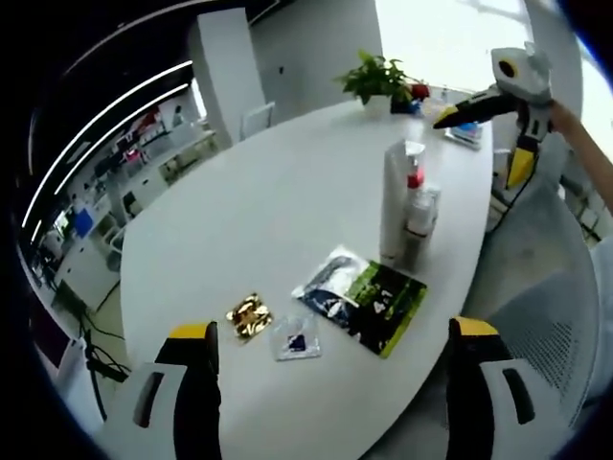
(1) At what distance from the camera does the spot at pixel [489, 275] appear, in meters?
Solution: 0.238 meters, roughly.
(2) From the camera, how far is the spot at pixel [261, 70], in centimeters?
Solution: Approximately 225.0 centimeters.
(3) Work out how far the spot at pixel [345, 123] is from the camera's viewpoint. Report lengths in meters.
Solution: Looks like 0.876 meters.
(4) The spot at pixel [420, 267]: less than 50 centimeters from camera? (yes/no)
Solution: Yes
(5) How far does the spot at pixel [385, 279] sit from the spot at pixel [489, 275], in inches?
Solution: Just about 7.0 inches.
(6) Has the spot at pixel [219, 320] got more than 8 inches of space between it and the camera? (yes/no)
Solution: Yes
